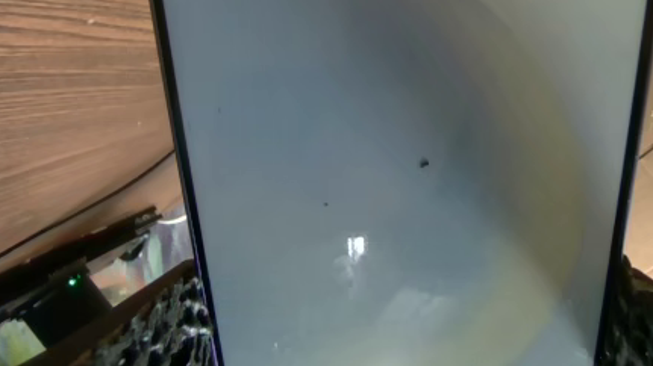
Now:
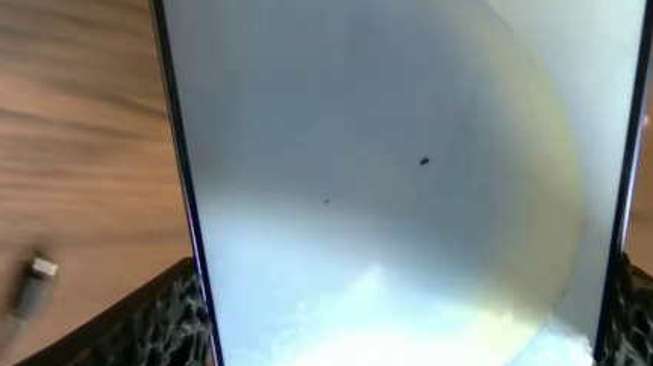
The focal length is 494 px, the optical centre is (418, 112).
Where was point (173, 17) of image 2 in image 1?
moved
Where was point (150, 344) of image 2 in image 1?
on the gripper
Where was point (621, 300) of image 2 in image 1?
on the gripper
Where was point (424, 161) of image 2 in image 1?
moved
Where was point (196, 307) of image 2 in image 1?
on the gripper
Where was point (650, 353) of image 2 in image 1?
on the gripper
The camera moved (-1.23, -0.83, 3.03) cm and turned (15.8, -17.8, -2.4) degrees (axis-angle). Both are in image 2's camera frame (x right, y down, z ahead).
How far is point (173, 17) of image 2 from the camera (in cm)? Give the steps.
Match in image 1: it moved, so can't triangulate
Depth ≈ 7.2 cm
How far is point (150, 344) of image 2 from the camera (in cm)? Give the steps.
Match in image 1: it moves with the camera, so can't triangulate
Depth ≈ 7.0 cm
